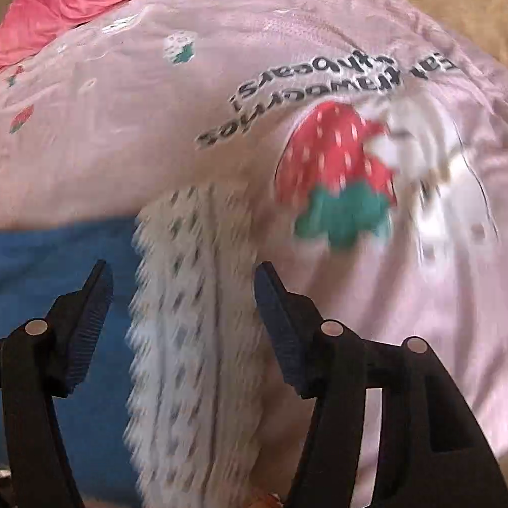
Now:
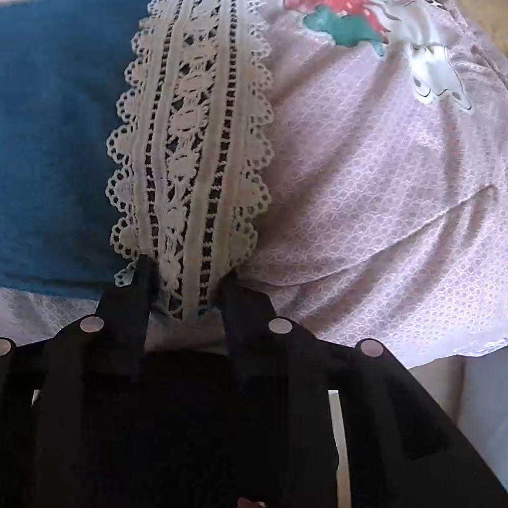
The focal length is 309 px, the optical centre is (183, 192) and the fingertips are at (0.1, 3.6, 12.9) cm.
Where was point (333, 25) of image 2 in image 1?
[329, 215]
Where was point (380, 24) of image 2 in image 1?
[386, 169]
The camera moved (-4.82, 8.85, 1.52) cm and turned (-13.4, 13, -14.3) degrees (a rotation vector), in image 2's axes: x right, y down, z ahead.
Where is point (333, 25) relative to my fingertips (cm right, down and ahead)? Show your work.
In image 1: (329, 215)
Lens distortion: too large to triangulate
Estimated depth ~ 14.6 cm
Right of the camera ~ 8.7 cm
Down from the camera ~ -9.8 cm
Offset = (right, down, depth) - fingertips = (8.7, -9.8, 14.6) - (0.1, 3.6, 12.9) = (8.6, -13.4, 1.7) cm
Between the fingers? no
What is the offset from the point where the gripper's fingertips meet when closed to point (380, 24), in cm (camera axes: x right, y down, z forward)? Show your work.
In image 1: (386, 169)
Lens distortion: too large to triangulate
Estimated depth ~ 15.3 cm
Right of the camera ~ 13.2 cm
Down from the camera ~ -11.3 cm
Offset = (right, down, depth) - fingertips = (13.2, -11.3, 15.3) - (0.1, 3.6, 12.9) = (13.1, -14.9, 2.4) cm
Between the fingers? no
